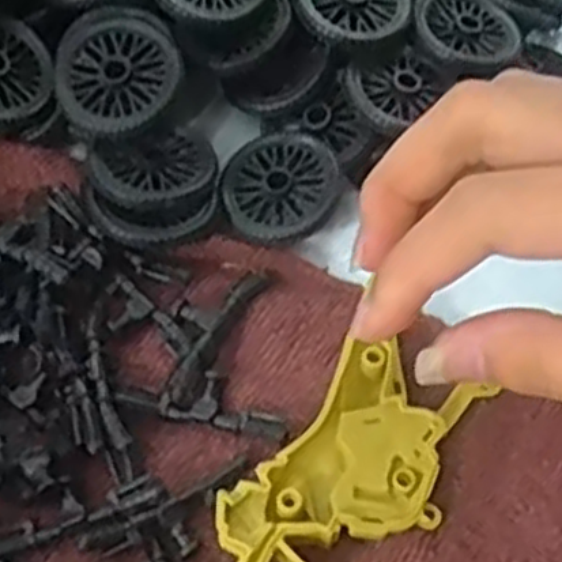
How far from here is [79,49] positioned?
30.1 cm

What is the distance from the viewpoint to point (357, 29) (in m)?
0.307

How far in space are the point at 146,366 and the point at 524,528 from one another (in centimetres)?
11.4

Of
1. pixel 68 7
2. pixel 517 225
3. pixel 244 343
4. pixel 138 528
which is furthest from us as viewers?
pixel 68 7

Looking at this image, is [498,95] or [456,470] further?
[456,470]

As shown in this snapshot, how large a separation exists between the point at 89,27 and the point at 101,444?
5.18 inches

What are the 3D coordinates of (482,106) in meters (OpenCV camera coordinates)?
(0.045, -0.038, 0.212)

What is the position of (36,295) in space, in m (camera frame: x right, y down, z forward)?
(-0.069, 0.005, 0.274)

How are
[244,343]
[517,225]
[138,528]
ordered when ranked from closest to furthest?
[517,225], [138,528], [244,343]

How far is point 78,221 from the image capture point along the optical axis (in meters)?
0.290

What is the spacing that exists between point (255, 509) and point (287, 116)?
13.1 cm

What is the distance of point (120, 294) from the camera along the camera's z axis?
0.284 metres

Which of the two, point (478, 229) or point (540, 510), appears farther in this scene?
point (540, 510)

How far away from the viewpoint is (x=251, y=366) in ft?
0.896

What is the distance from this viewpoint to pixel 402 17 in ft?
1.026

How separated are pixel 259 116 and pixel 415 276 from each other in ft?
0.398

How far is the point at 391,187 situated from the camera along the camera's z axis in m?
0.225

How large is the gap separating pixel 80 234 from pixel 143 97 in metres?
0.046

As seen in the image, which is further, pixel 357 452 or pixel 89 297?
pixel 89 297

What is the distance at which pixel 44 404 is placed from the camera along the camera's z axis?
0.871 ft

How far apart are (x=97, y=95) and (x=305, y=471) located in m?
0.130

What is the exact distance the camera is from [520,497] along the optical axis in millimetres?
250

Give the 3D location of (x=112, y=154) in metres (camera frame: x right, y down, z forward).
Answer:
(-0.051, -0.038, 0.295)
